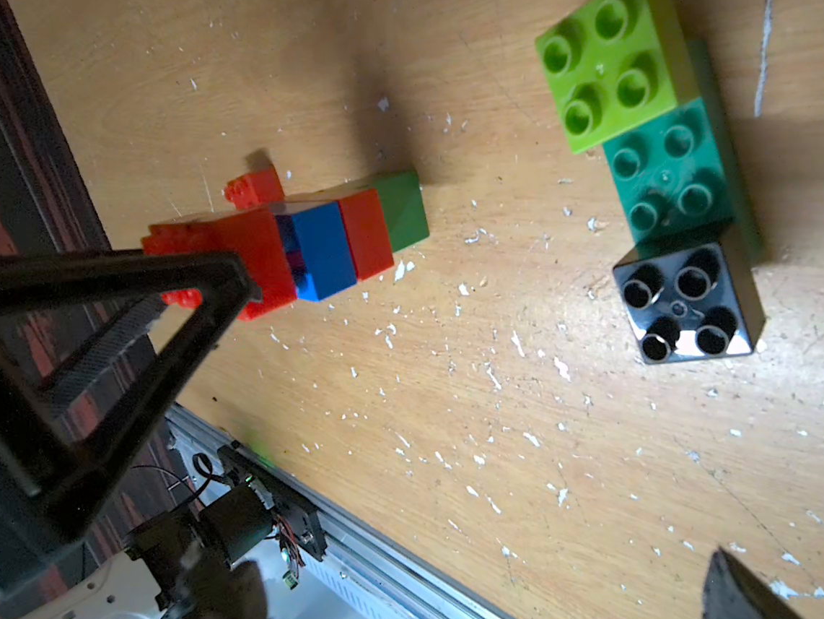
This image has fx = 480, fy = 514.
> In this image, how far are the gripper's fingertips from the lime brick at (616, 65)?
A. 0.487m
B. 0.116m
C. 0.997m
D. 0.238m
B
